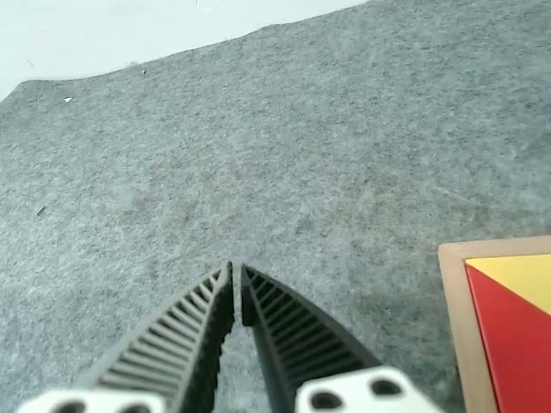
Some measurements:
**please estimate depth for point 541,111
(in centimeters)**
21.2

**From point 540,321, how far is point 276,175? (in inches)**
6.2

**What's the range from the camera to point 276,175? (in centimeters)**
25.2

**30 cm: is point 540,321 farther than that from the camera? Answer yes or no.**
no

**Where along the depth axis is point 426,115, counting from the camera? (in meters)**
0.239

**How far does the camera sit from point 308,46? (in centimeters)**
32.7

